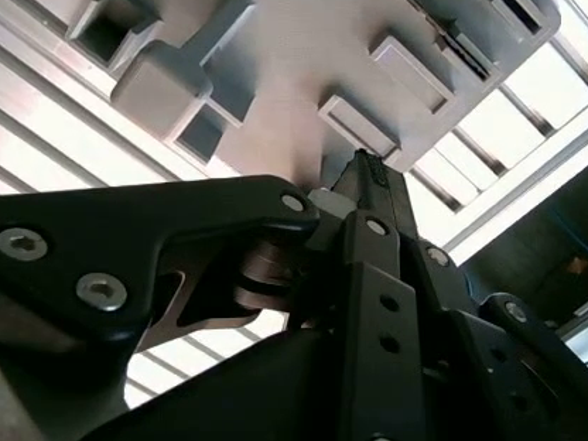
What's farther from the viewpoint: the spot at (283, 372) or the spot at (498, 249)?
the spot at (498, 249)
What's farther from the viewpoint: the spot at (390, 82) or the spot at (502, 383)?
the spot at (390, 82)
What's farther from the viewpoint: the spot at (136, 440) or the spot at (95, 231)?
the spot at (95, 231)
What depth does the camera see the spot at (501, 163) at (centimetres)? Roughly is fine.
37cm
